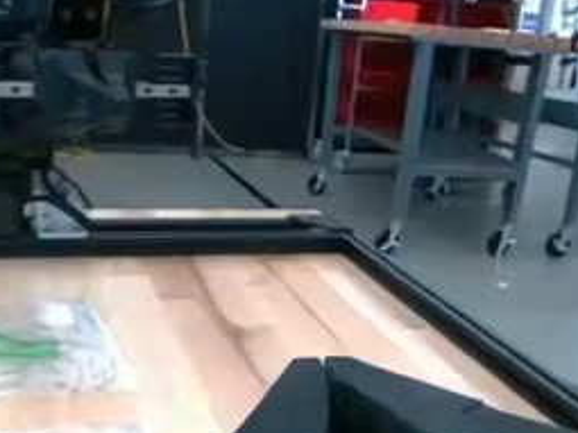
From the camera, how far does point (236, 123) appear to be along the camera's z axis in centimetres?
470.4

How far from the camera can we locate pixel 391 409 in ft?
0.267

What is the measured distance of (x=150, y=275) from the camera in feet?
2.302

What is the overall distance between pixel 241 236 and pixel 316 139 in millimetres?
4081

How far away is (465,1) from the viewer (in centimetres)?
413.1

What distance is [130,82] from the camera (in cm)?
54.5

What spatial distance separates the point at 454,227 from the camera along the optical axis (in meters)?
3.891

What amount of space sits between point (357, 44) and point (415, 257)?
1779 millimetres

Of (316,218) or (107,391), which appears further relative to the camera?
(316,218)

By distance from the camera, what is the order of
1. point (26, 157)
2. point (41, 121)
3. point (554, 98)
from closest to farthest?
point (41, 121), point (26, 157), point (554, 98)

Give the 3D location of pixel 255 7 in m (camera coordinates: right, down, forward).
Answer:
(-0.214, -1.255, 4.519)

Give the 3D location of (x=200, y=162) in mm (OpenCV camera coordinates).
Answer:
(-562, -337, 4628)

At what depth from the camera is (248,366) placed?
0.539 metres

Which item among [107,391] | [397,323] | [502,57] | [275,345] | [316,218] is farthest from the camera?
[502,57]

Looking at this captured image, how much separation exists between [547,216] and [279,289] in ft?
11.840

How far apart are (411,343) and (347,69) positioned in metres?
4.231

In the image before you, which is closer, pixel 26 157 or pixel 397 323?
pixel 397 323

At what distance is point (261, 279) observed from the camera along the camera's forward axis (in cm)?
71.8

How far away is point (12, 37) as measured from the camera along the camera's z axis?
579 mm

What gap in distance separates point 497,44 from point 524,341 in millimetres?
1446

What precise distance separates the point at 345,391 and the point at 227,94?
461.8 centimetres

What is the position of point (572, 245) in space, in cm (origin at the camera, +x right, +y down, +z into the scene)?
(142.2, 15.4, 377.8)
